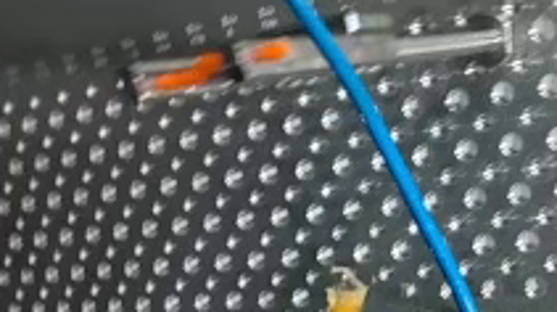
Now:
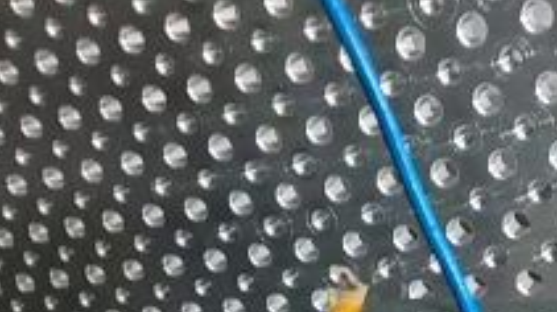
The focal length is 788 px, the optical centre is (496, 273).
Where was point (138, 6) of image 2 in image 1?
out of view
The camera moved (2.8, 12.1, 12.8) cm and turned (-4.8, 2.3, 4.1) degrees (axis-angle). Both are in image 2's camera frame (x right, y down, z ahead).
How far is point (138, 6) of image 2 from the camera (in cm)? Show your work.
Same point in image 1: out of view, so can't triangulate
Depth by eye ≈ 26.3 cm
